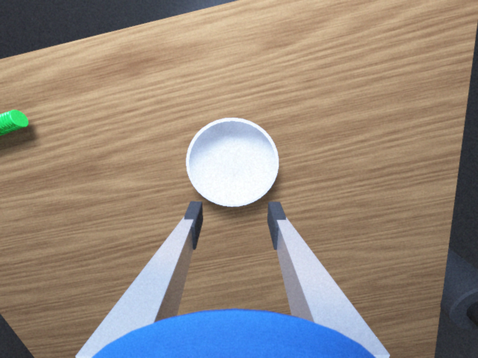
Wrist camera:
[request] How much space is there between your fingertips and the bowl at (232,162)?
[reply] 13.3 cm.
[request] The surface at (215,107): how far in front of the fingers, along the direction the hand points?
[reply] 13.7 cm.
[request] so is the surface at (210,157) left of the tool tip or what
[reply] Yes.
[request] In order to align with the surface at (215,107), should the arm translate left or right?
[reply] Left.
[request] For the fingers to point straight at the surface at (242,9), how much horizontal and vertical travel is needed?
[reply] 0.8 cm to the right, 15.7 cm up.
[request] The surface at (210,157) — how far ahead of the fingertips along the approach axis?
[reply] 13.3 cm.
